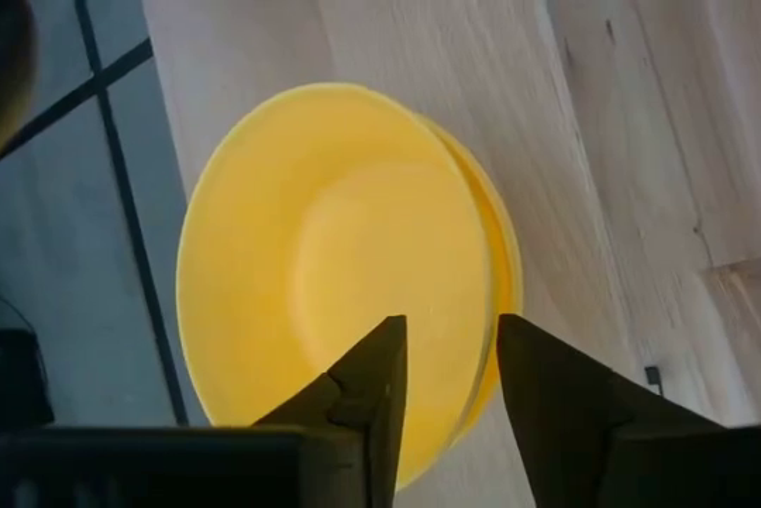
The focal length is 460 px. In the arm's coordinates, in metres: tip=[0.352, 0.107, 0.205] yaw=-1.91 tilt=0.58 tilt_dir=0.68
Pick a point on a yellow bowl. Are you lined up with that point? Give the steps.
Yellow bowl: at (347, 226)
Going straight down, the gripper lands at: (529, 301)
Gap right in the image ~ -0.063 m
Gap up in the image ~ 0.028 m
Image right, in the arm's axes = (cos(yaw), sin(yaw)) = (cos(-1.91), sin(-1.91)) = (-0.333, -0.943)
Image up, in the arm's axes = (-sin(yaw), cos(yaw)) = (0.943, -0.333)
Move = gap right * image right + gap up * image up = -0.063 * (-0.333, -0.943) + 0.028 * (0.943, -0.333) = (0.047, 0.050) m
Goal = tip + move = (0.352, 0.107) + (0.047, 0.050) = (0.399, 0.157) m
Length of the move = sqrt(0.047**2 + 0.050**2) = 0.069 m
Lined up (within 0.02 m)? 0.069 >= 0.02, so no
